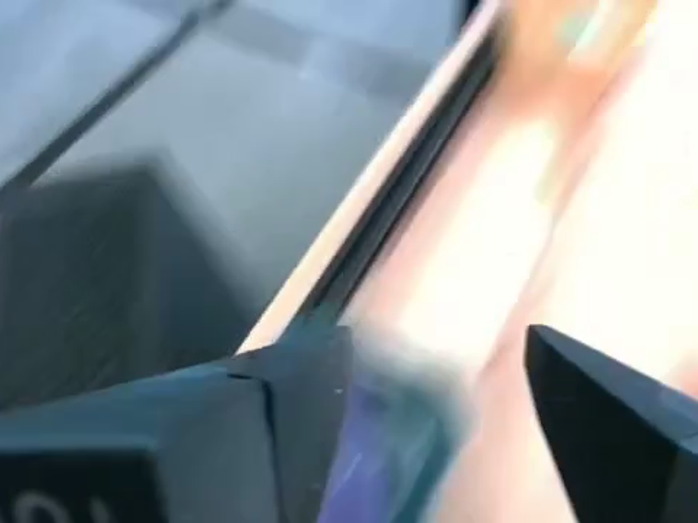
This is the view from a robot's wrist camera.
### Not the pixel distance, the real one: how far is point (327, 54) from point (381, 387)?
1502 mm.

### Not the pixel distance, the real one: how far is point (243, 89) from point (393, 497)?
1502 mm.

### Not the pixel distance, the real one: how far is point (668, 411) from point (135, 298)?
655 mm.

